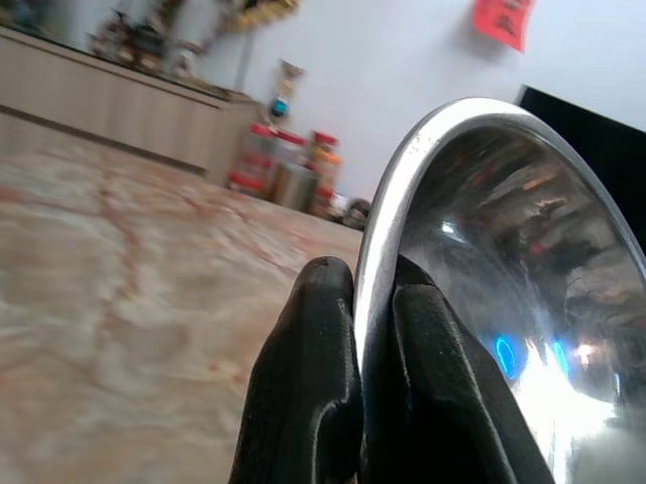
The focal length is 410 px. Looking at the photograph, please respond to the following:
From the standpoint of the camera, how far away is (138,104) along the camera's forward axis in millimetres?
925

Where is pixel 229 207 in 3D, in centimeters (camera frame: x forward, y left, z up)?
(77.1, 18.5, 7.1)

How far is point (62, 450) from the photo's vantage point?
0.24 metres

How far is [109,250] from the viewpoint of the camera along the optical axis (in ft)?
1.54

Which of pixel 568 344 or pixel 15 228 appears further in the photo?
pixel 15 228

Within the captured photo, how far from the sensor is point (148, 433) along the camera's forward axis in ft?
0.89

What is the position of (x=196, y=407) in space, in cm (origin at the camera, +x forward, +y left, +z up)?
(30.1, 9.7, -12.0)

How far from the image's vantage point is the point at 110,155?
0.80 m

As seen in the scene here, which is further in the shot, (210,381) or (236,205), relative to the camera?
(236,205)

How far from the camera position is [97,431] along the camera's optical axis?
0.848 ft

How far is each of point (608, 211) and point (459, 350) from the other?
127mm

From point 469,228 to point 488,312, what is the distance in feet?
0.12

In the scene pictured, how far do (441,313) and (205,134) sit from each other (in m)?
0.97

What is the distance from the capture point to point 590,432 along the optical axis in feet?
0.53

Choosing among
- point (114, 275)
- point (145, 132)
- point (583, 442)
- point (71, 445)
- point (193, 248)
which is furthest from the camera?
point (145, 132)

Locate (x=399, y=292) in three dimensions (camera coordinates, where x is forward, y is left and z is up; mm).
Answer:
(74, -13, -9)

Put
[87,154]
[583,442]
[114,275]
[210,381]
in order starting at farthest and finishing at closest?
[87,154] → [114,275] → [210,381] → [583,442]

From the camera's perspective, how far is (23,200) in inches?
20.37

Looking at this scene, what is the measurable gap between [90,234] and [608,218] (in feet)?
1.70

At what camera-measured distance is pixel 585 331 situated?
0.558 ft

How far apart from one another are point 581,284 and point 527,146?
0.241 ft

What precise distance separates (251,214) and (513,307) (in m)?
0.65

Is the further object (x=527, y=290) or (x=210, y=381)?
(x=210, y=381)
